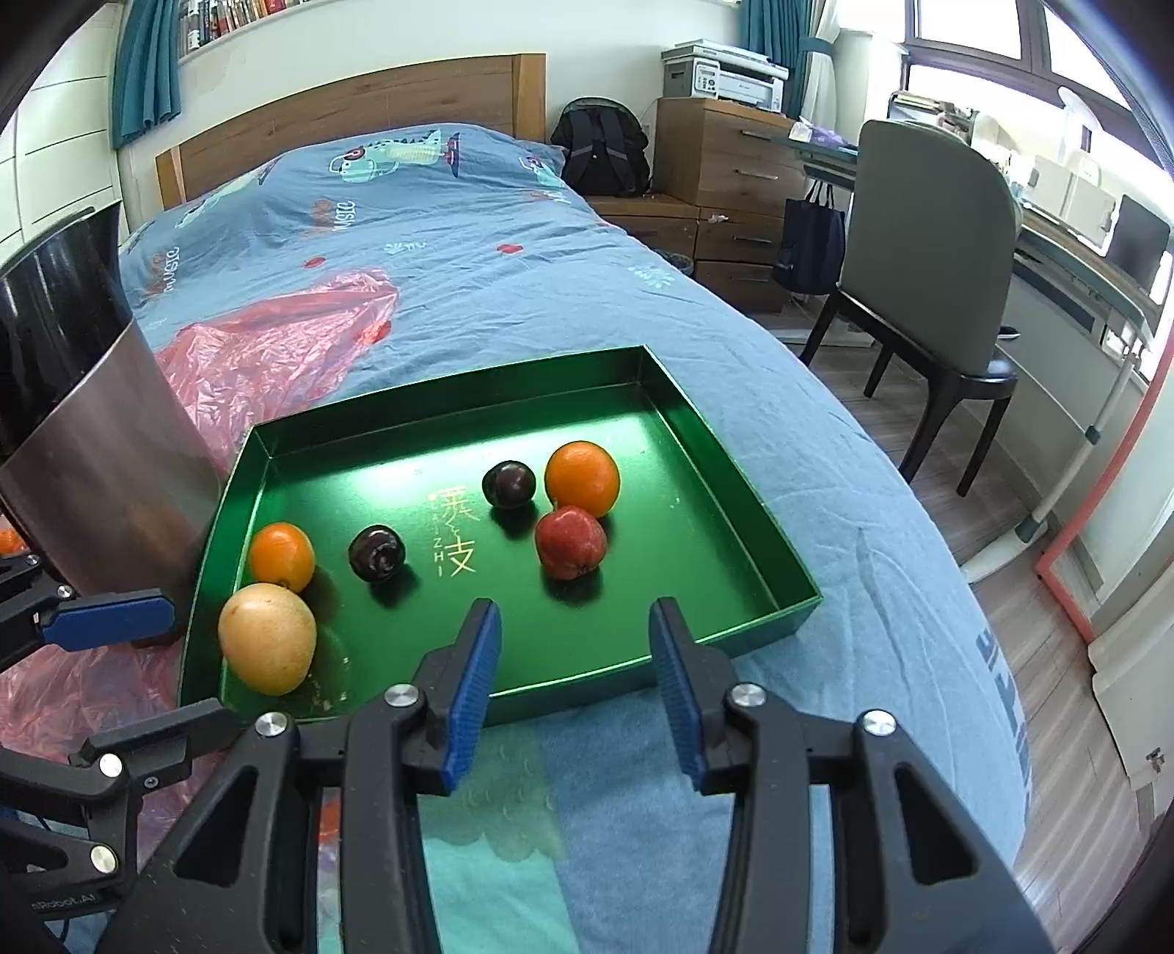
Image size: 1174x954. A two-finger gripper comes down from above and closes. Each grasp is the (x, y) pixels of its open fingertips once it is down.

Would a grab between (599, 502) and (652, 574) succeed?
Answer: No

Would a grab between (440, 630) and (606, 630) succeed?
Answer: No

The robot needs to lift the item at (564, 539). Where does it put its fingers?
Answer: [[515, 579], [620, 533]]

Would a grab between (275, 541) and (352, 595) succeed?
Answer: No

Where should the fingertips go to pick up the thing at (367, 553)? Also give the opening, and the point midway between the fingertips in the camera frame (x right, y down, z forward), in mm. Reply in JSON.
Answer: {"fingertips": [[347, 589], [417, 542]], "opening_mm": 45, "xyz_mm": [-98, 38, 215]}

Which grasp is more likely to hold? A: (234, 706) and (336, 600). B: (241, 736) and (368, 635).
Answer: A

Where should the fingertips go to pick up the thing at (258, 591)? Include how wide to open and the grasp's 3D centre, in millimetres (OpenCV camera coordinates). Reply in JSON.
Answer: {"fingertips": [[240, 706], [319, 591]], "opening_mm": 74, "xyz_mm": [-141, 75, 173]}

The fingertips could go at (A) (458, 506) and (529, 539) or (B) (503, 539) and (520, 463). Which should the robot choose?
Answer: B

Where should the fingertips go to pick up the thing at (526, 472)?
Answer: [[472, 489], [544, 515]]

